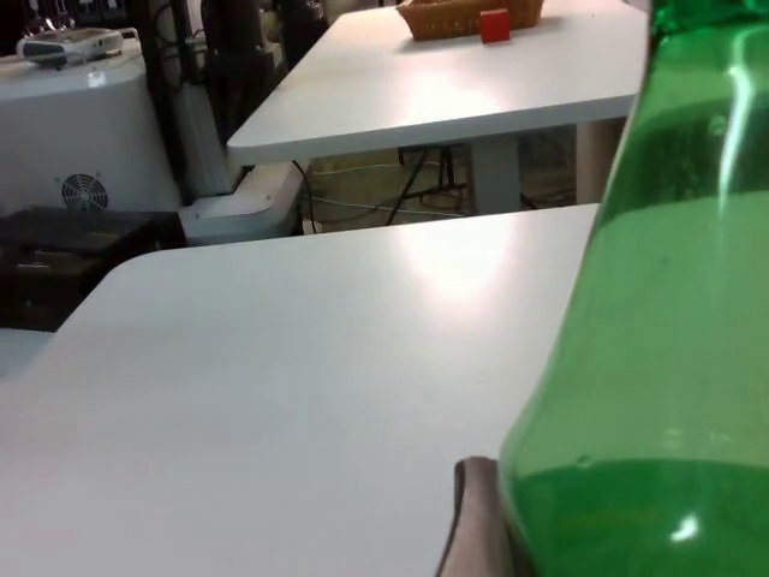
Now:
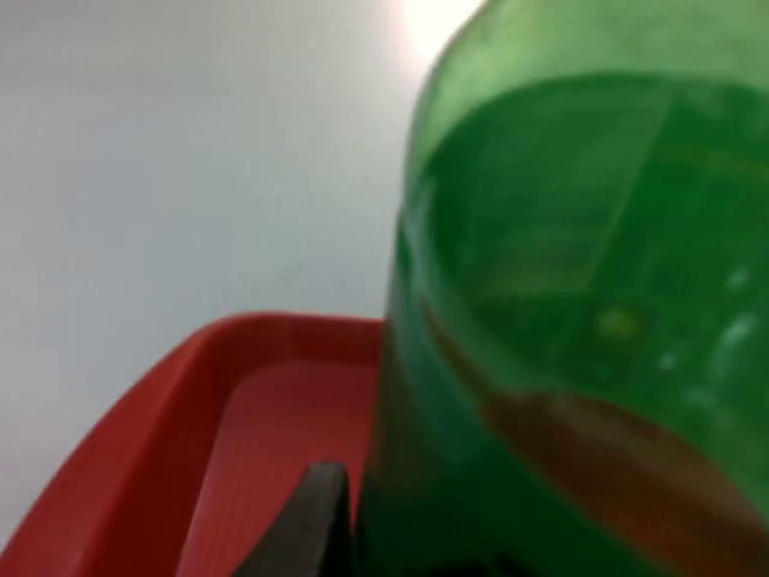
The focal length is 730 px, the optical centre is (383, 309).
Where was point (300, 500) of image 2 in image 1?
on the gripper
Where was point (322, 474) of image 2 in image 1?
on the gripper
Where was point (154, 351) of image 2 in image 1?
out of view
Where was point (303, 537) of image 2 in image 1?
on the gripper
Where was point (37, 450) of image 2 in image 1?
out of view
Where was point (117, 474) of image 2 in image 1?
out of view
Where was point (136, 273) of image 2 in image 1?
out of view
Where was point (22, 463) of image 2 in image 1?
out of view
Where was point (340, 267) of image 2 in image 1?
out of view
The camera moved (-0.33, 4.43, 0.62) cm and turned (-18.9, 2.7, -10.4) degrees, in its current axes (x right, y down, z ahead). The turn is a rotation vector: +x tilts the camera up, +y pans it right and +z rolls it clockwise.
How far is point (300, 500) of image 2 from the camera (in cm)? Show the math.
In image 1: it moves with the camera, so can't triangulate
Depth by eye: about 9.9 cm
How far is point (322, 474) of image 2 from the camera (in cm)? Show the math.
In image 1: it moves with the camera, so can't triangulate
Depth by eye: about 10.9 cm
